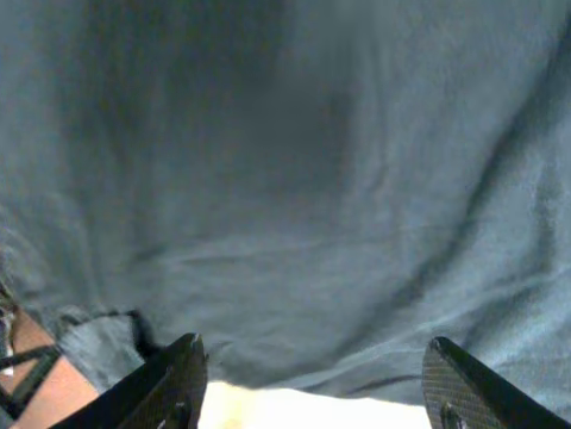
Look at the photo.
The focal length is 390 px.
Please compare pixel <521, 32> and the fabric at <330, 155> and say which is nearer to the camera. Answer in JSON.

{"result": "pixel <521, 32>"}

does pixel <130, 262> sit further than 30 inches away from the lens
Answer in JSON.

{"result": false}

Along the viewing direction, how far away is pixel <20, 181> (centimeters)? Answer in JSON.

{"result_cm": 43.4}

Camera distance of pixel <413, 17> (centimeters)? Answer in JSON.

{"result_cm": 16.1}

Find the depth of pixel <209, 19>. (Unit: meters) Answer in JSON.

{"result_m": 0.221}

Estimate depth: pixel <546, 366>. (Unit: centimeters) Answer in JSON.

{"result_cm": 18.3}

